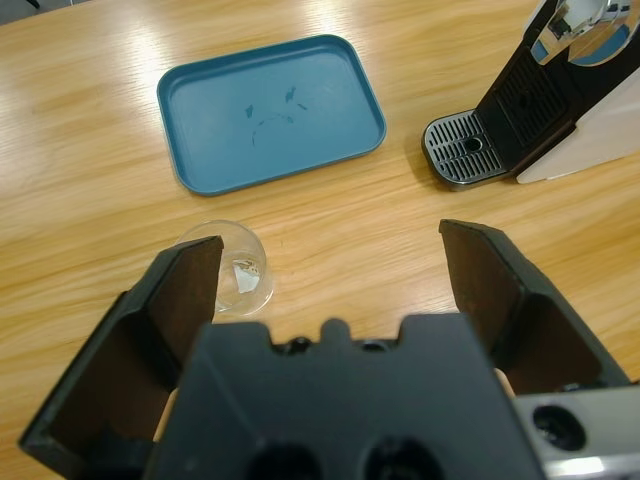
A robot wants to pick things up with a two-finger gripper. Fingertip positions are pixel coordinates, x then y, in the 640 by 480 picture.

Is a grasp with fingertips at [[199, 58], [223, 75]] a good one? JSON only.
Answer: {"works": true}

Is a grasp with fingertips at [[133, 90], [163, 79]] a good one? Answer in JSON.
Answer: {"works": false, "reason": "finger_hits_object"}

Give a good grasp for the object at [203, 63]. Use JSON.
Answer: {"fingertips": [[290, 161], [297, 183]]}

